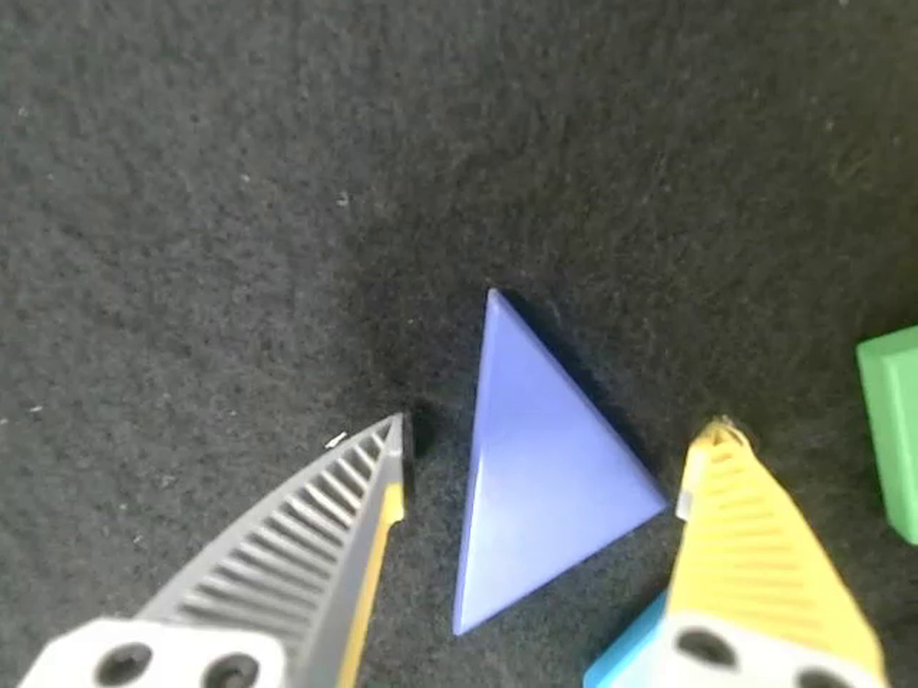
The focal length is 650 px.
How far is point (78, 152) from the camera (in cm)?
11.0
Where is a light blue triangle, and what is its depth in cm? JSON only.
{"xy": [631, 661], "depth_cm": 12.3}
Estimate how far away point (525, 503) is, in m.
0.12
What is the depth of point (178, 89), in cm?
10.5
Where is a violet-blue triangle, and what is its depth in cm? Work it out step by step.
Position in the image: (538, 465)
Edge pixels: (469, 460), (654, 480)
Apparent span = √((654 − 469)² + (480 − 460)²) = 186 px
True span ≈ 3.3 cm
Depth = focal length × true span / apparent span = 650 × 3.3 / 186 = 11.5 cm
